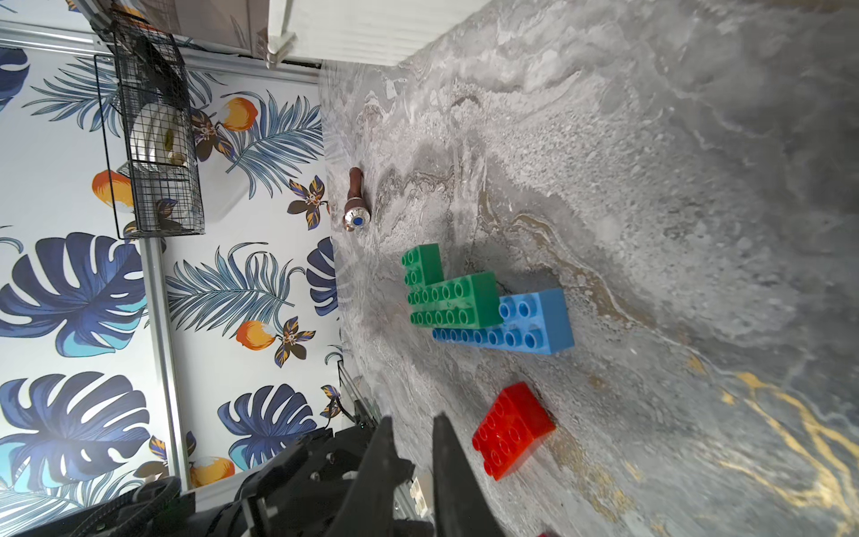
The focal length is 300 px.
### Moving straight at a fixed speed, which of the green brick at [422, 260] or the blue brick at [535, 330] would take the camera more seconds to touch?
The green brick.

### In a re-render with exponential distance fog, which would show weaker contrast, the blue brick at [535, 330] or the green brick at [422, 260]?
The green brick.

